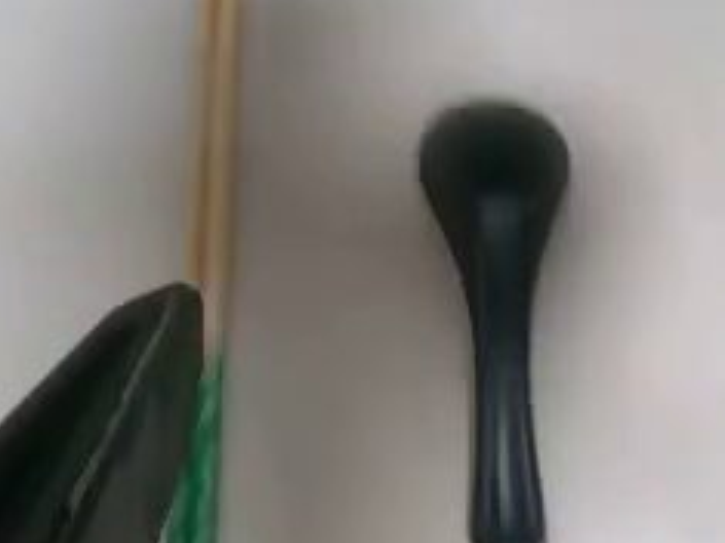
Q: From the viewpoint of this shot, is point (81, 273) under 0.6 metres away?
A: Yes.
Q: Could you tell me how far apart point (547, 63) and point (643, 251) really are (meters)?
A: I get 0.070 metres.
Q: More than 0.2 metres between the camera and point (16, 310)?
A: Yes.
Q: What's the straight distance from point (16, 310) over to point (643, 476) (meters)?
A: Looks like 0.190 metres.
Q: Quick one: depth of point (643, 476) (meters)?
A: It's roughly 0.284 metres from the lens.
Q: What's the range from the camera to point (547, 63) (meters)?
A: Point (547, 63) sits about 0.328 metres away.
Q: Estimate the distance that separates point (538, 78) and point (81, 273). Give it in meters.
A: 0.154 metres
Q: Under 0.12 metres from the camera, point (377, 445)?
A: No.
